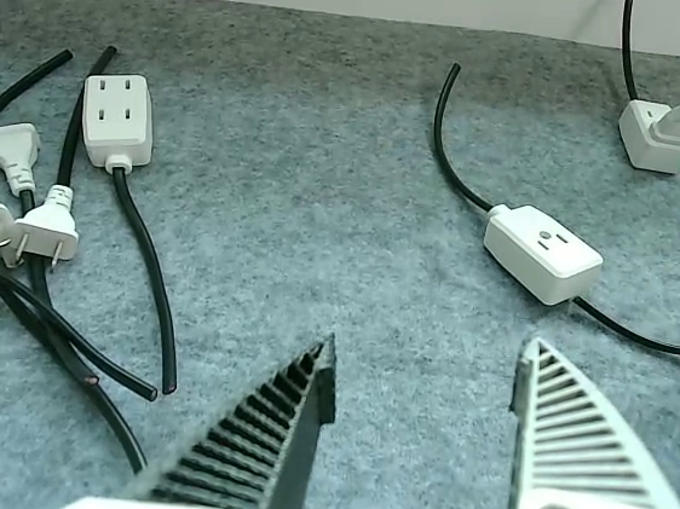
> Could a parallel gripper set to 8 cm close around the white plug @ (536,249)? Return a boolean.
true
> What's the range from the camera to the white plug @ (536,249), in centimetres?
about 24.2 cm
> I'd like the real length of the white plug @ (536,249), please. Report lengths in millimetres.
about 56 mm
